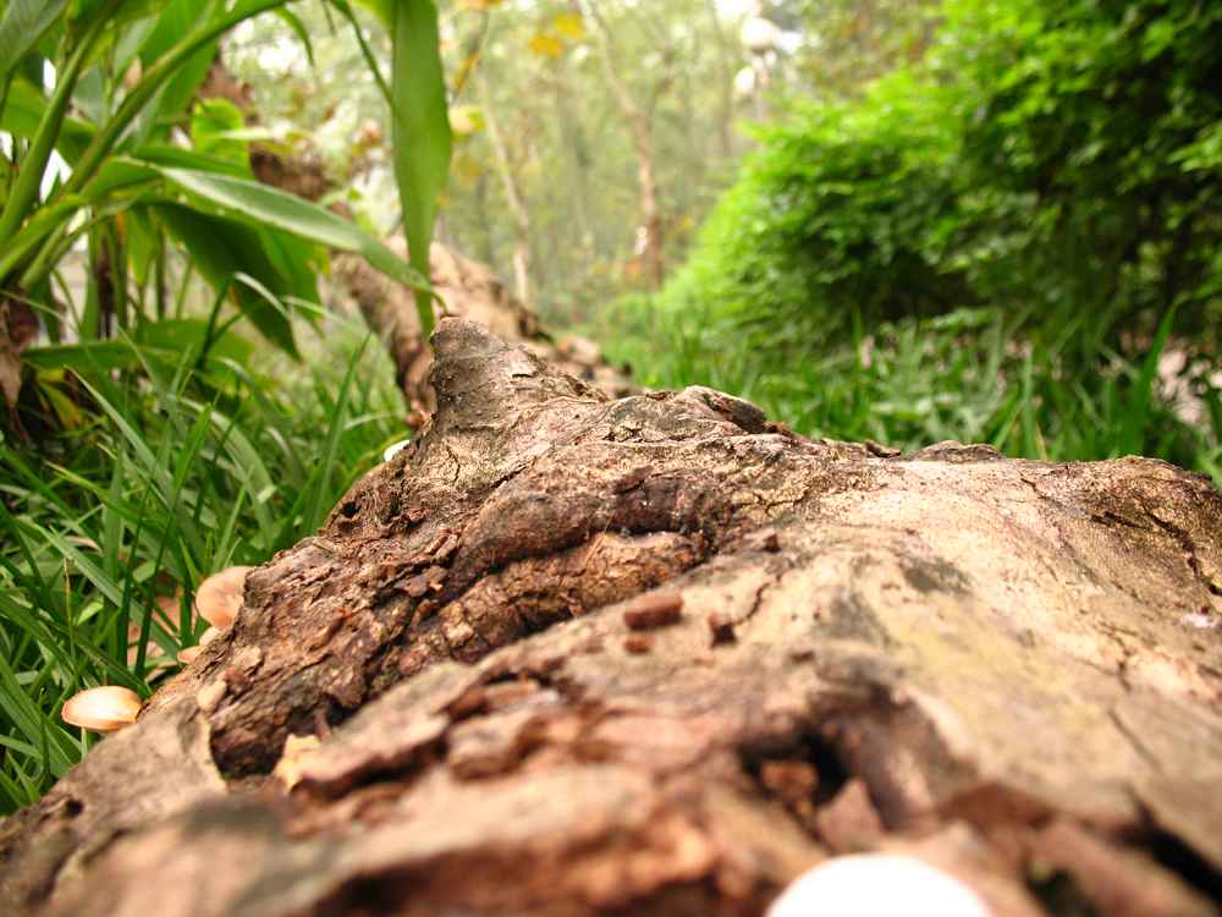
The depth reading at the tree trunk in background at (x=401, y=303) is 1239 millimetres.
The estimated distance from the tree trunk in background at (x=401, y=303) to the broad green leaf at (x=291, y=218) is 489 millimetres.
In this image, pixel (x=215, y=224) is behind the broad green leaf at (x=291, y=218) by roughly 119 millimetres.
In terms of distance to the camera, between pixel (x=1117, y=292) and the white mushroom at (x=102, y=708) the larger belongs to pixel (x=1117, y=292).
